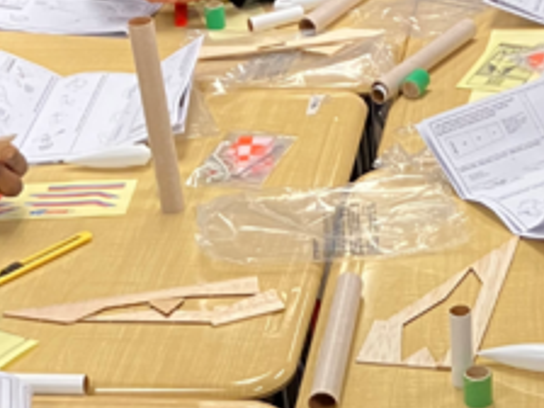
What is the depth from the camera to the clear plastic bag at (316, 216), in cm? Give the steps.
Opposite edges: (196, 235), (465, 210)
Real size parallel to the image plane ≈ 28.8 cm
Size in pixels = sqrt((465 - 196)^2 + (235 - 210)^2) = 270 px
Focal length ≈ 1350 px
Distance = focal length * real size / size in pixels = 1350 * 28.8 / 270 = 144.0 cm
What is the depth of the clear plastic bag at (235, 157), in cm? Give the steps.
Opposite edges: (189, 182), (294, 140)
Real size parallel to the image plane ≈ 13.2 cm
Size in pixels = sqrt((294 - 189)^2 + (182 - 140)^2) = 113 px
Distance = focal length * real size / size in pixels = 1350 * 13.2 / 113 = 157.7 cm
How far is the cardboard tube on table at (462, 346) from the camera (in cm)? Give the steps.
Opposite edges: (458, 304), (461, 389)
Real size parallel to the image plane ≈ 7.5 cm
Size in pixels = sqrt((461 - 458)^2 + (389 - 304)^2) = 85 px
Distance = focal length * real size / size in pixels = 1350 * 7.5 / 85 = 119.1 cm
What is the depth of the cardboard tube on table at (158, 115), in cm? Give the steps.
Opposite edges: (140, 17), (174, 214)
Real size parallel to the image plane ≈ 21.2 cm
Size in pixels = sqrt((174 - 140)^2 + (214 - 17)^2) = 200 px
Distance = focal length * real size / size in pixels = 1350 * 21.2 / 200 = 143.1 cm
